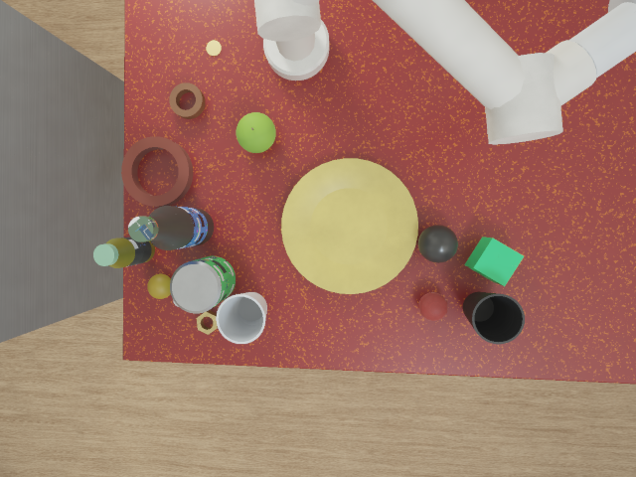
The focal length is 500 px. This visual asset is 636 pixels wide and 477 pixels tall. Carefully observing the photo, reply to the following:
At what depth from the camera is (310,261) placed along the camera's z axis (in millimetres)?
783

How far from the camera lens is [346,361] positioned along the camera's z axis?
31.38 inches

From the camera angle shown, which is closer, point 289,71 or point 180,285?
point 180,285

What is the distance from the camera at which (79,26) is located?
66.01 inches

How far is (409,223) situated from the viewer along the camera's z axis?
2.539ft

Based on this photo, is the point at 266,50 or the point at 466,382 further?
the point at 466,382

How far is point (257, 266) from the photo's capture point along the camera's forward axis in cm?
79.6

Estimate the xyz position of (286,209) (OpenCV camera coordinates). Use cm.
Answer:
(-4.9, -4.5, 77.8)

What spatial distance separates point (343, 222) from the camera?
0.786 meters

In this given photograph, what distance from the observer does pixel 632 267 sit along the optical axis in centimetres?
77.8

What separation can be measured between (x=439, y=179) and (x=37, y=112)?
84.5cm

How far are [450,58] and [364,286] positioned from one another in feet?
1.203

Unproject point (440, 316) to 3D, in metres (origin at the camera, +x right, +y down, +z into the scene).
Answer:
(0.179, 0.115, 0.752)

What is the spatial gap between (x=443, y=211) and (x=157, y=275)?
45.5 centimetres

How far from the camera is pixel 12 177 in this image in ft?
3.143

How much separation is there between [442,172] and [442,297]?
19.0cm
